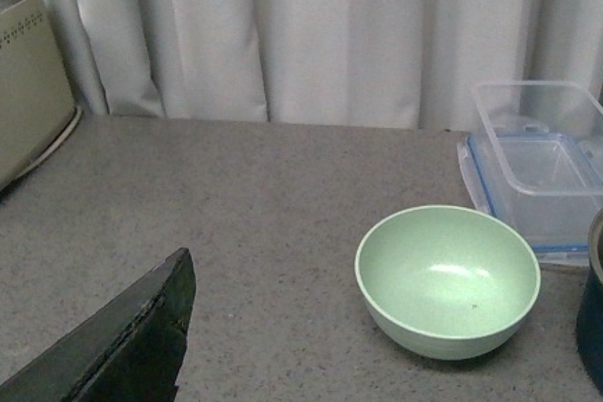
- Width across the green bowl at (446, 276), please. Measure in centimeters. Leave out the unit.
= 13
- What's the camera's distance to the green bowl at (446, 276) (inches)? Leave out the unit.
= 18
